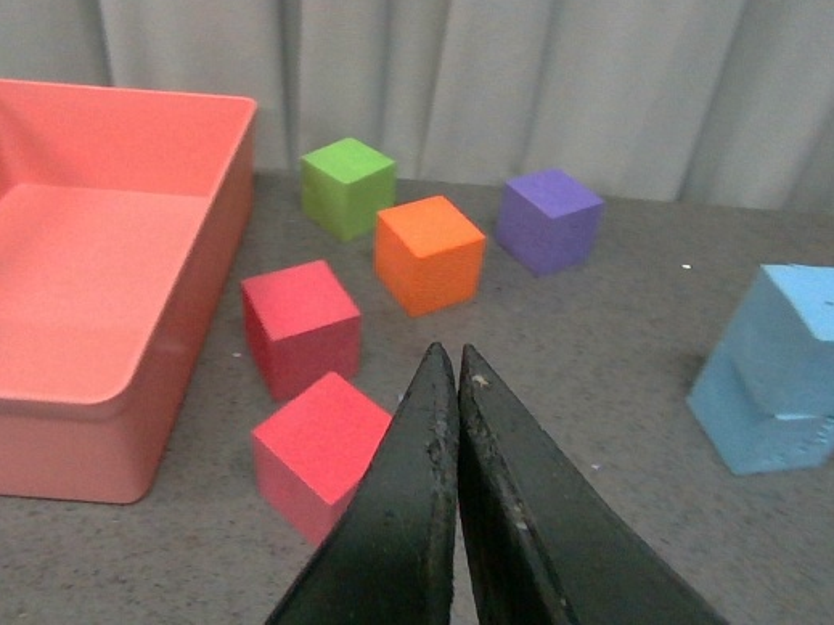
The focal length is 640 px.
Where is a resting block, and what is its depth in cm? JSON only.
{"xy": [314, 449], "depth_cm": 32.1}
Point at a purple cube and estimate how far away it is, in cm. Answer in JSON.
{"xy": [550, 214], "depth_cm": 50.9}
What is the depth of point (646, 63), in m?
0.574
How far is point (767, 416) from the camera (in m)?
0.364
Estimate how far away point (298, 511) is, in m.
0.332
